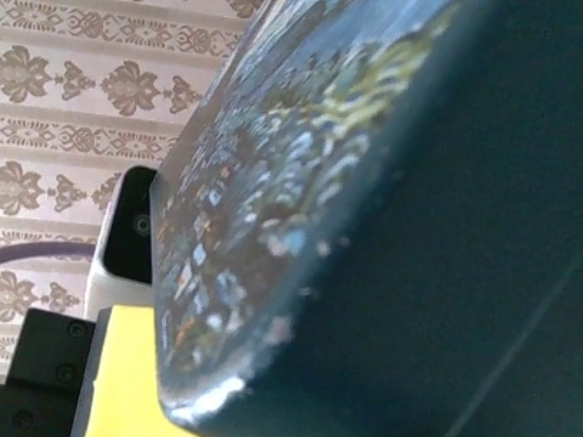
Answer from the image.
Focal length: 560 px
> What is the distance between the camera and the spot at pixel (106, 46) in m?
0.698 m.
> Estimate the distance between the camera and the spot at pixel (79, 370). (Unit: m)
0.166 m.
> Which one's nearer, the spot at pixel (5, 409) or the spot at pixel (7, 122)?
The spot at pixel (5, 409).
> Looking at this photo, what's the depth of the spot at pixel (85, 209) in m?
0.712 m.
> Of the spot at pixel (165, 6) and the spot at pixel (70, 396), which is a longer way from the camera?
The spot at pixel (165, 6).
